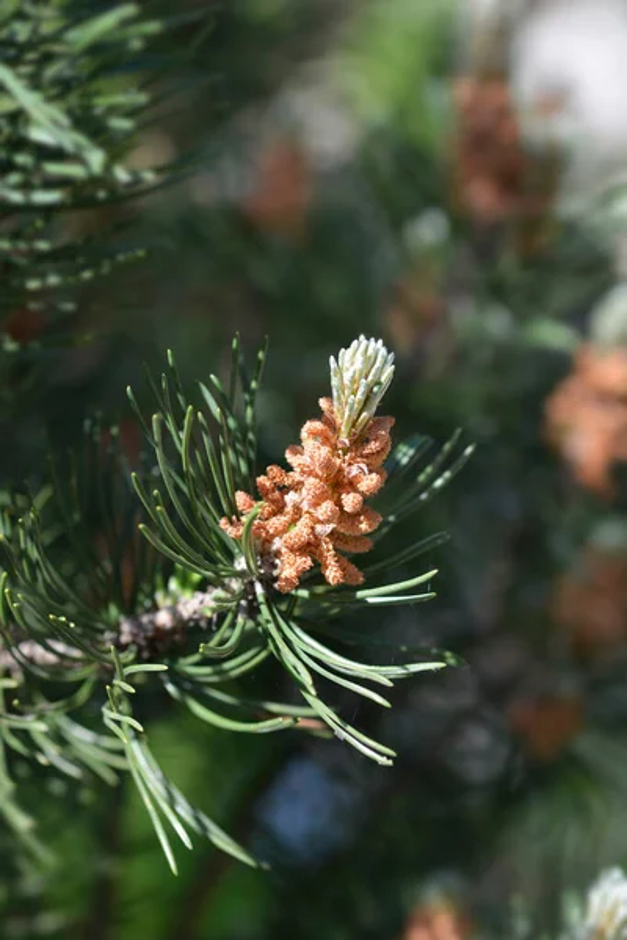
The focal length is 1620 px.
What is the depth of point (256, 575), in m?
0.33
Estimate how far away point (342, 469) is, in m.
0.32
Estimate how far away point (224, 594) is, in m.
0.33
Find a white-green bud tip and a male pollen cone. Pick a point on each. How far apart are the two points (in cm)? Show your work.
White-green bud tip: at (359, 384), depth ~ 30.9 cm
Male pollen cone: at (318, 500), depth ~ 31.8 cm
Gap in the image plane ~ 2.4 cm
Depth gap = 31.8 - 30.9 = 0.9 cm
Total distance = sqrt(gap in the image plane**2 + depth gap**2) = sqrt(2.4**2 + 0.9**2) = 2.6 cm
